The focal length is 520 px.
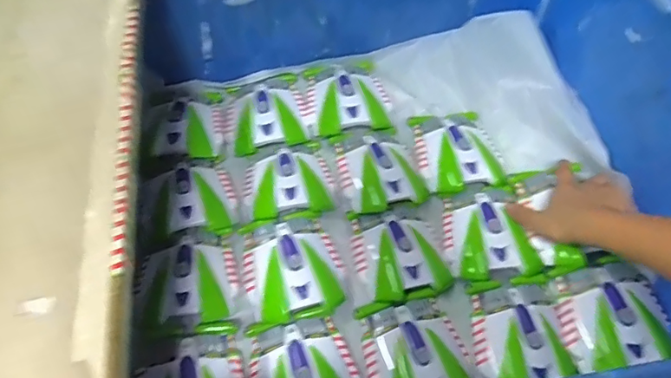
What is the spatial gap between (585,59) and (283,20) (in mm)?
399

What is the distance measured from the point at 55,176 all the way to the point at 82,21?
0.141 m

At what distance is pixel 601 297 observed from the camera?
518mm

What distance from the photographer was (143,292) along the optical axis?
1.787ft

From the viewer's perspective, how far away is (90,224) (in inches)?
12.83

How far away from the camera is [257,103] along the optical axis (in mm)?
665

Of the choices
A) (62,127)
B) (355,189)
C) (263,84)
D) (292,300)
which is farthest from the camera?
(263,84)

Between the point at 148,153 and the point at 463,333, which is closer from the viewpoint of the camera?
the point at 463,333

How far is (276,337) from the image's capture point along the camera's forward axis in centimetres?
53.5

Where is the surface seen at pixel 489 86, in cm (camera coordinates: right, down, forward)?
(20.1, -13.4, 67.9)

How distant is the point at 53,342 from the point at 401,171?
0.411 m

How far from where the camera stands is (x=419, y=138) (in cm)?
63.8

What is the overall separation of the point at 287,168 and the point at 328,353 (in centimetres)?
21.6

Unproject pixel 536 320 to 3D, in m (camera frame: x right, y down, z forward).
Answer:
(0.201, 0.132, 0.521)

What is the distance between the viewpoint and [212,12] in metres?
0.739

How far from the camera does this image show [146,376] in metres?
0.493

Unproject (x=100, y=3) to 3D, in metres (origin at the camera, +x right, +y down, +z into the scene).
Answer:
(-0.189, -0.148, 0.417)

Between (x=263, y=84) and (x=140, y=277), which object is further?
(x=263, y=84)

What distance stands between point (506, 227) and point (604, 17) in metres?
0.246

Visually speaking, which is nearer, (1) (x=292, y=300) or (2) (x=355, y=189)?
(1) (x=292, y=300)

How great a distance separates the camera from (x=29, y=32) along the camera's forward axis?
1.324ft

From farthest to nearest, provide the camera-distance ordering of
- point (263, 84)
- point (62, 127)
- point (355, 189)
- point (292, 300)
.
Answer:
point (263, 84)
point (355, 189)
point (292, 300)
point (62, 127)

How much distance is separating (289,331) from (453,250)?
0.655 ft
